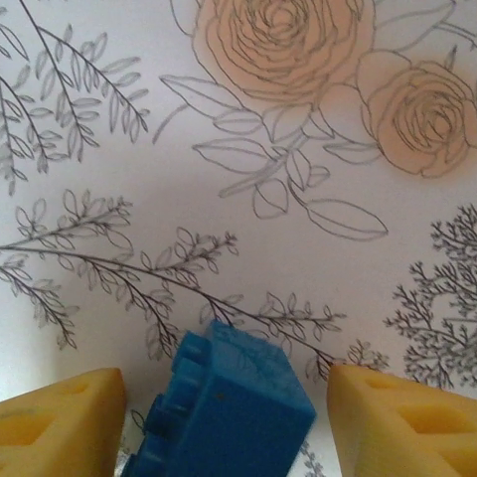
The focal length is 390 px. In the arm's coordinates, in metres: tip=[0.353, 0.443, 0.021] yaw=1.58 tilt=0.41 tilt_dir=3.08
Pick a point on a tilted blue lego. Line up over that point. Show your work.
Tilted blue lego: pixel (220, 407)
Going straight down, the gripper lands at: (227, 386)
Error right in the picture ≈ -0.002 m
Error up in the picture ≈ 0.007 m, ignoring height (the point only appears below the landing spot because of the viewpoint)
Picture right, in the arm's axes = (cos(yaw), sin(yaw)) = (cos(1.58), sin(1.58)) = (-0.009, 1.000)
Picture up, in the arm's axes = (-sin(yaw), cos(yaw)) = (-1.000, -0.009)
Move = error right · picture right + error up · picture up = -0.002 · (-0.009, 1.000) + 0.007 · (-1.000, -0.009) = (-0.007, -0.002) m
Target = tip + move = (0.353, 0.443) + (-0.007, -0.002) = (0.346, 0.441) m
Distance to move = √((-0.007)² + (-0.002)²) = 0.007 m
Lined up before the move (within 0.02 m)? 0.007 < 0.02, so yes
